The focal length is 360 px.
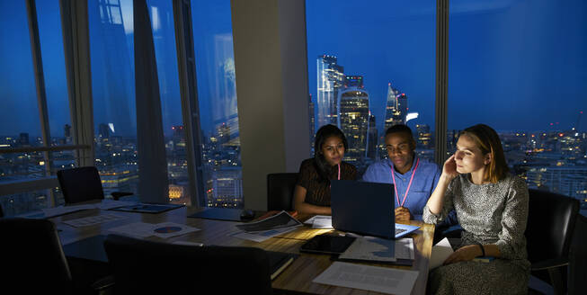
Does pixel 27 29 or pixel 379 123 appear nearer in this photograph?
pixel 379 123

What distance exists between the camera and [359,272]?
1296 millimetres

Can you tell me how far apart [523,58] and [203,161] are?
359cm

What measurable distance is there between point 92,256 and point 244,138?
214 cm

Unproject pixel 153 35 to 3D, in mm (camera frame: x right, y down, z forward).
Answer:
(-1764, -1408, 4508)

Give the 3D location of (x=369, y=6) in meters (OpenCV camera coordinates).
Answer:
(0.73, -1.35, 3.43)

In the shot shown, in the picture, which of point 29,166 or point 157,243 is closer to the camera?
point 157,243

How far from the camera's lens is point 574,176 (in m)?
2.90

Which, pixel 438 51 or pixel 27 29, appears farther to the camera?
pixel 27 29

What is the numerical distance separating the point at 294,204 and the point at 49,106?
11.9ft

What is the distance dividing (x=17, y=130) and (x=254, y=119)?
2.95 m

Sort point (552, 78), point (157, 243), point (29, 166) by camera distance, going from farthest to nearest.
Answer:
1. point (29, 166)
2. point (552, 78)
3. point (157, 243)

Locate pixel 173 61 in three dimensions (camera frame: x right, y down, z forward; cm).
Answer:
(-149, -107, 448)

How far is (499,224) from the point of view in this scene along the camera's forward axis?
5.99ft

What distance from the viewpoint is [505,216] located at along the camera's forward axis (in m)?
1.76

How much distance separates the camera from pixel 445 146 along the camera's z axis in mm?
3221

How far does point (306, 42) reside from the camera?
12.2 ft

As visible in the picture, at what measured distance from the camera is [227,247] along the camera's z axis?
84cm

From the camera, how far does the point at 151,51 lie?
4406 mm

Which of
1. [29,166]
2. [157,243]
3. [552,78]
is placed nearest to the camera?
[157,243]

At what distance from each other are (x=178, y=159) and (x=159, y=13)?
1853 mm

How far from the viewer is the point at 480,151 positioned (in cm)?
185

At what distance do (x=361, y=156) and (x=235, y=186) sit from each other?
5.33ft
